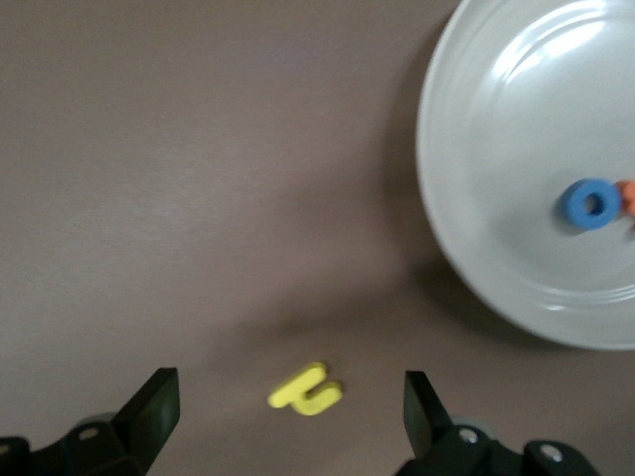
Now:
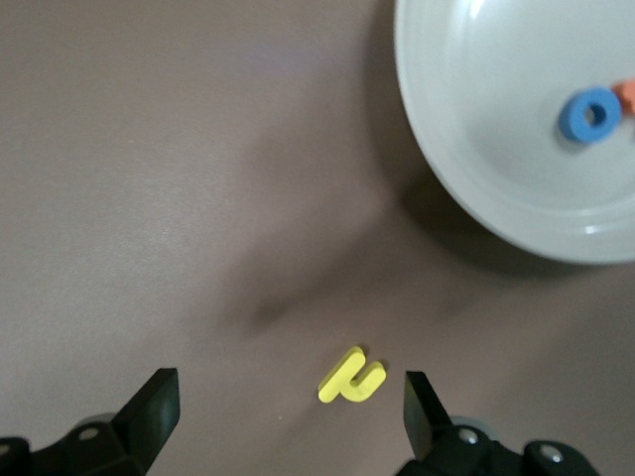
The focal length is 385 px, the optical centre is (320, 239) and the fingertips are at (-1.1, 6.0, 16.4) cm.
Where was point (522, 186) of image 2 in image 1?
[512, 255]
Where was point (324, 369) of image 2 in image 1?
[281, 376]
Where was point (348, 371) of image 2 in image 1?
[304, 384]
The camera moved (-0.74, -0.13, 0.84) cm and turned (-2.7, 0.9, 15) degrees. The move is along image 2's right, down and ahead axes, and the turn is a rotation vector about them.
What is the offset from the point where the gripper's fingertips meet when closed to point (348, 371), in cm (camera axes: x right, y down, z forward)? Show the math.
Match in image 1: (304, 384)
Lens distortion: small
Without the rotation = (304, 384) rotated by (2.7, -0.9, -15) degrees = (333, 364)
Shift in x = 333 − 348 = -15 px
Pixels from centre = 333 − 320 = 13 px
Depth = (focal length × move right − pixels from centre × move ahead) / shift = (385 × (-0.74) − 13 × 0.84) / (-15) = (-284.9 − 10.92) / (-15) = -295.82 / (-15) = 19.7 cm
Right of the camera = (x − centre x) × depth / focal length = (348 − 320) × 19.7 / 385 = 1.4 cm
Down from the camera = (y − centre y) × depth / focal length = (371 − 239) × 19.7 / 385 = 6.8 cm
Offset = (right, down, depth) − fingertips = (1.4, 6.8, 19.7) − (-1.1, 6.0, 16.4) = (2.5, 0.8, 3.3) cm
Between the fingers? no
